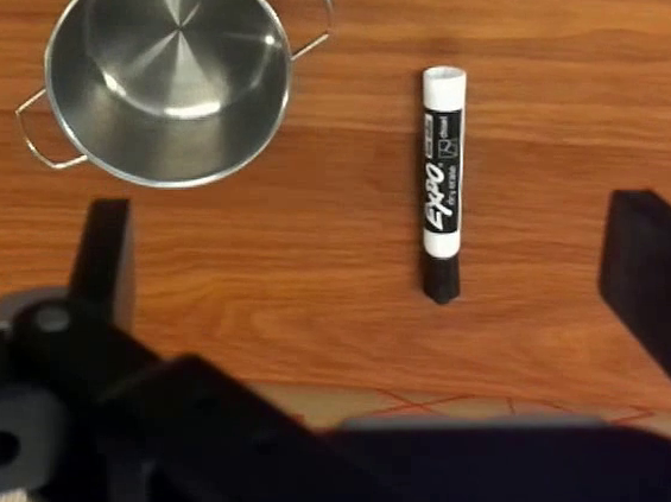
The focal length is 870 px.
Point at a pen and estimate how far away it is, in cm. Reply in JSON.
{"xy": [444, 182], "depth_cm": 41.0}
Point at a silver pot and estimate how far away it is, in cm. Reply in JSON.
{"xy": [171, 74], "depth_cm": 41.2}
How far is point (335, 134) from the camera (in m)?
0.421
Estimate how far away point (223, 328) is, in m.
0.466
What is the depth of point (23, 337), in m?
0.110
